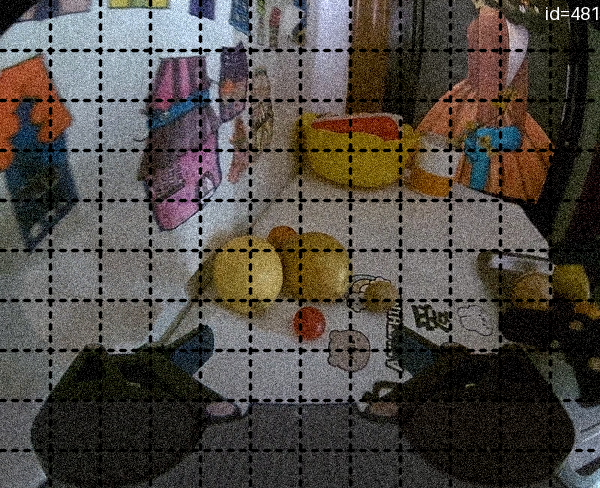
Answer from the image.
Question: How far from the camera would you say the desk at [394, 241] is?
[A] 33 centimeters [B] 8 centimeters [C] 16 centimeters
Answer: A

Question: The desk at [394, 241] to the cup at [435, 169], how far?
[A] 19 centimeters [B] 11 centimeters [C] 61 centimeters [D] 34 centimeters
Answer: A

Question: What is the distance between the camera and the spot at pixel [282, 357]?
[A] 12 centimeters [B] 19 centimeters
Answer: B

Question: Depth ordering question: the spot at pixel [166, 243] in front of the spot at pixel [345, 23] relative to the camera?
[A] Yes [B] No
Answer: A

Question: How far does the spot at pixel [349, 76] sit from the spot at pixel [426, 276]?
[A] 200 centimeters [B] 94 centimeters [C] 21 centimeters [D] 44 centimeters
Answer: D

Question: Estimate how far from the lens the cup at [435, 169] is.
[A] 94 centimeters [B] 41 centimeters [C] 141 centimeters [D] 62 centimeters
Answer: B

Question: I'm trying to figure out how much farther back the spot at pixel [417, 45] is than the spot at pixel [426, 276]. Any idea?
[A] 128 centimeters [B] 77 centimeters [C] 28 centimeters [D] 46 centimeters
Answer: C

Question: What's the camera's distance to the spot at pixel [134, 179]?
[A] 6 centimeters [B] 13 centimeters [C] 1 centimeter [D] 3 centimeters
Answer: B

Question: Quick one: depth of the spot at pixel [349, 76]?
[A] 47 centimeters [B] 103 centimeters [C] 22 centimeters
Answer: A

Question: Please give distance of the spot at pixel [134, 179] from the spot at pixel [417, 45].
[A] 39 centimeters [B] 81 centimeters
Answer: B

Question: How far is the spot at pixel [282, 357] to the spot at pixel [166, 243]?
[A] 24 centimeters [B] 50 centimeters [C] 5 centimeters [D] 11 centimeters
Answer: D

